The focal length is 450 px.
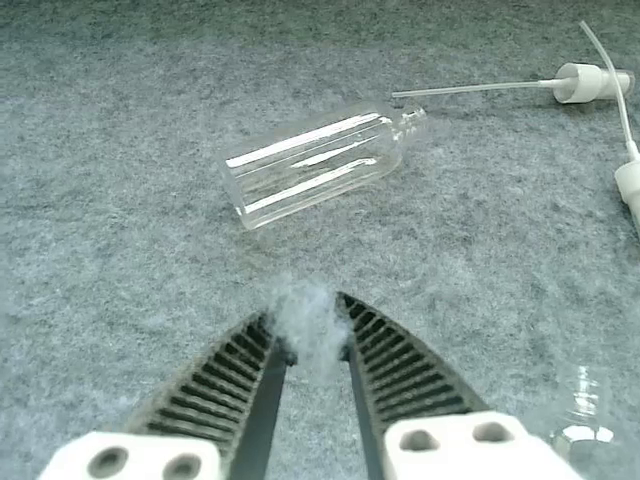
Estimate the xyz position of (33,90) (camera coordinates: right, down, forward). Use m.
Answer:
(-0.179, -0.095, 0.282)

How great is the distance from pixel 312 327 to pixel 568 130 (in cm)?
23.7

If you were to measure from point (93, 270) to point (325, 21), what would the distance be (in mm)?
227

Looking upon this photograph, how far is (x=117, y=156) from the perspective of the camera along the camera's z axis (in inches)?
10.17

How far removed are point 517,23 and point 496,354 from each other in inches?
9.61

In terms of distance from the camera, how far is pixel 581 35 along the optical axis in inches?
12.55

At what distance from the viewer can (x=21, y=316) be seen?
212mm

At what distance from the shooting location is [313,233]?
0.237 m

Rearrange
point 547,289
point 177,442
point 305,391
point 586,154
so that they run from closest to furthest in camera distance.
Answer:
point 177,442 → point 305,391 → point 547,289 → point 586,154

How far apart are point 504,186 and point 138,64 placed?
0.790 ft

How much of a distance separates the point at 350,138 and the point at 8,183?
189 millimetres

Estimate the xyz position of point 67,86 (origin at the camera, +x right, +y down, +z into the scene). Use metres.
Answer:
(-0.159, -0.098, 0.284)

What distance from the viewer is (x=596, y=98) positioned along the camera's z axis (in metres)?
0.280

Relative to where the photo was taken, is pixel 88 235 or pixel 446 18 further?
pixel 446 18

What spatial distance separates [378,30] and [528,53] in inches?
4.06

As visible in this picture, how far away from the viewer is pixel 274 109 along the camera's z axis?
27.8 centimetres

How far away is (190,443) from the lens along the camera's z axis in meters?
0.076

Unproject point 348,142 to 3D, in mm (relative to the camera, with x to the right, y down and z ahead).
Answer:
(14, -50, 225)

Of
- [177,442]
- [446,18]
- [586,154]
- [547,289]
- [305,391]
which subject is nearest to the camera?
[177,442]

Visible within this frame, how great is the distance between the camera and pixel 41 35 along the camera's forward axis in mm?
307

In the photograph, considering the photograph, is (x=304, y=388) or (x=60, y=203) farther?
(x=60, y=203)

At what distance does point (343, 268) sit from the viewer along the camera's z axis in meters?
0.227
